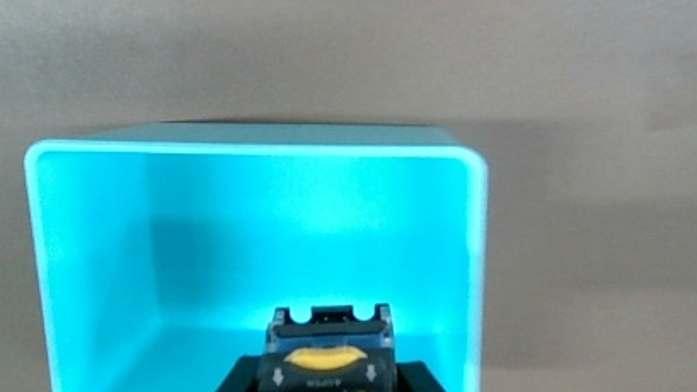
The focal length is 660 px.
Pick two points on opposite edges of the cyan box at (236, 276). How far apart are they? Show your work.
Physical size ≈ 14.3 cm
Edge pixels: (41, 292), (483, 258)
Size in the image = √((483 − 41)² + (292 − 258)²) = 443 px
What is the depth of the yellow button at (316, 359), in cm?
13.2
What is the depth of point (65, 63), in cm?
27.1
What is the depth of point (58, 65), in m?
0.271
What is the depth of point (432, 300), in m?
0.280
